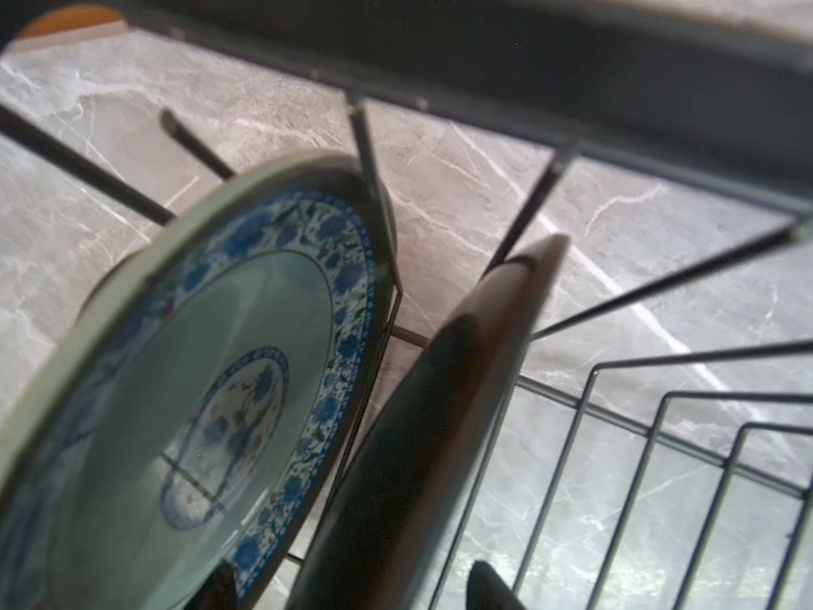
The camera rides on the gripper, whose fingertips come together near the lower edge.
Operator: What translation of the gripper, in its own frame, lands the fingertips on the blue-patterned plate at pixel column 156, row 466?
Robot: Left: 4.5 cm, up: 2.4 cm, forward: 1.3 cm
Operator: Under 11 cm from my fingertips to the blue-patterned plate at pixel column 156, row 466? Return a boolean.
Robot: True
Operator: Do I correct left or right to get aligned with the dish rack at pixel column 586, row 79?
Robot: Right
